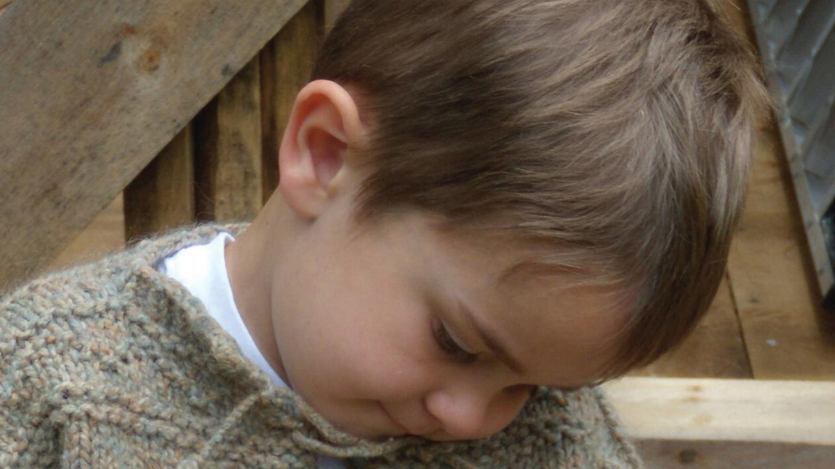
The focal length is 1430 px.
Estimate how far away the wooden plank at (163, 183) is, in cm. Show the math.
Edge pixels: (190, 125), (127, 242)
Actual size ~ 20.1 cm
Size in pixels = sqrt((190 - 127)**2 + (242 - 125)**2) = 133 px
Depth = focal length * actual size / size in pixels = 1430 * 20.1 / 133 = 216.1 cm
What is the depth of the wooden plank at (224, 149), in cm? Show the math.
Edge pixels: (241, 69), (243, 220)
Actual size ~ 22.9 cm
Size in pixels = sqrt((243 - 241)**2 + (220 - 69)**2) = 151 px
Depth = focal length * actual size / size in pixels = 1430 * 22.9 / 151 = 216.9 cm
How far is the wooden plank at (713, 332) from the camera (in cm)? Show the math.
Edge pixels: (727, 274), (637, 373)
Actual size ~ 29.0 cm
Size in pixels = sqrt((727 - 637)**2 + (373 - 274)**2) = 134 px
Depth = focal length * actual size / size in pixels = 1430 * 29.0 / 134 = 309.5 cm
